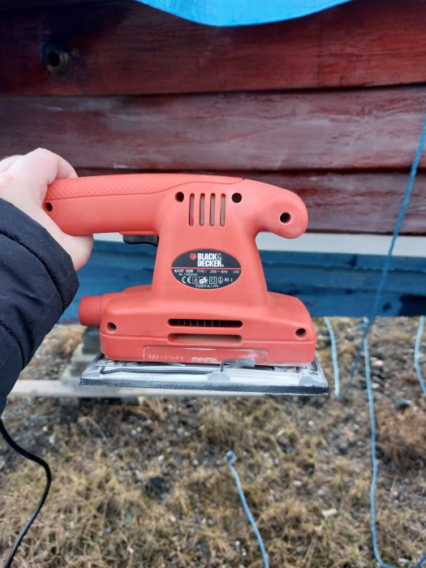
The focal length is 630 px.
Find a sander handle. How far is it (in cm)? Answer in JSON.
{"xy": [172, 205], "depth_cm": 47.6}
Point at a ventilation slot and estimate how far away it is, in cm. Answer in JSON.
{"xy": [206, 323], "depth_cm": 49.0}
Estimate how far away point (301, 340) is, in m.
0.481
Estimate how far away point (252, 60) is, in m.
0.565
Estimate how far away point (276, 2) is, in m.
0.476
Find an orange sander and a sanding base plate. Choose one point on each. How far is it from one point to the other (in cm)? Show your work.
Orange sander: pixel (195, 286), depth ≈ 48.1 cm
Sanding base plate: pixel (207, 378), depth ≈ 47.5 cm
Gap in the image plane ≈ 7.1 cm
Depth gap = 48.1 - 47.5 = 0.6 cm
Distance = √(gap in the image plane² + depth gap²) = √(7.1² + 0.6²) = 7.1 cm
